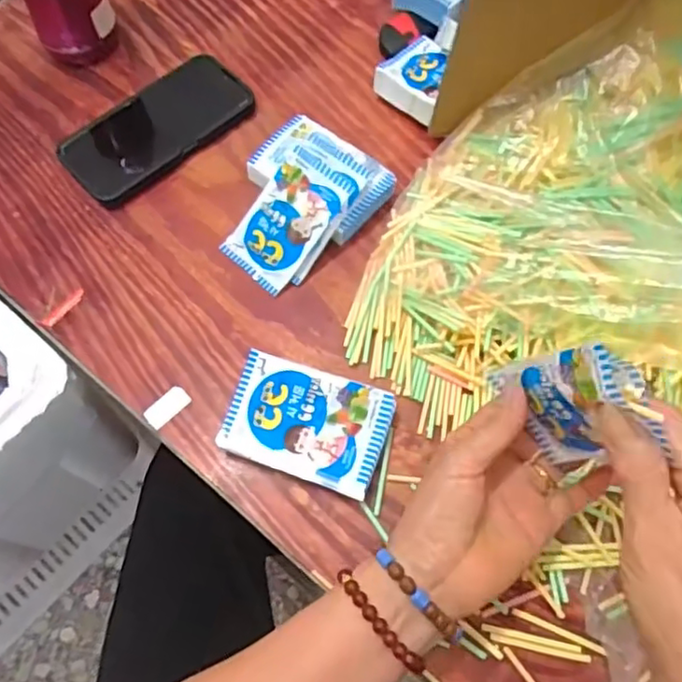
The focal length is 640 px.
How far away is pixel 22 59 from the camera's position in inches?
23.84

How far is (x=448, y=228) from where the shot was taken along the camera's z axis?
1.592 ft

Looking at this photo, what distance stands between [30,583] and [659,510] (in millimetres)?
982

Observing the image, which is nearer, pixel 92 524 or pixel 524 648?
pixel 524 648

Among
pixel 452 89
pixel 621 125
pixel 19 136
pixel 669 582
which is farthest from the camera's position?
pixel 19 136

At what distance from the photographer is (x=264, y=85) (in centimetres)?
59.1

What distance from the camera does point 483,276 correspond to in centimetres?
45.6

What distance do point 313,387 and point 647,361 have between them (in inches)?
9.15

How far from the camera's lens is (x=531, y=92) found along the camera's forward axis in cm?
48.3

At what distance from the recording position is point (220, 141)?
0.57m

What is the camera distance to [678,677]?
10.17 inches

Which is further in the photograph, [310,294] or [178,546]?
[178,546]

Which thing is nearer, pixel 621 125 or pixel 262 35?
pixel 621 125

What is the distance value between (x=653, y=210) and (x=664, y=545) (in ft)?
0.87

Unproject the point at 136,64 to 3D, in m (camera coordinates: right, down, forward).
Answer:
(-0.192, -0.259, 0.600)

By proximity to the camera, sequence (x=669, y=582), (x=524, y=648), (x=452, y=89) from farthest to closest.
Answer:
(x=452, y=89) > (x=524, y=648) > (x=669, y=582)

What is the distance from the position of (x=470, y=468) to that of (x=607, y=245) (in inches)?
8.16

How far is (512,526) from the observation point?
0.36 meters

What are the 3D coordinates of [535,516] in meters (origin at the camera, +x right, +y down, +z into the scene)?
(0.114, 0.102, 0.373)

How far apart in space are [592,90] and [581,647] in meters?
0.38

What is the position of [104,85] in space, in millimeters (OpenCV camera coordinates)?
(-217, -234, 585)

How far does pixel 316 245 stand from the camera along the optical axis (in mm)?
496

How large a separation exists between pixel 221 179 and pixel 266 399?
0.21 metres
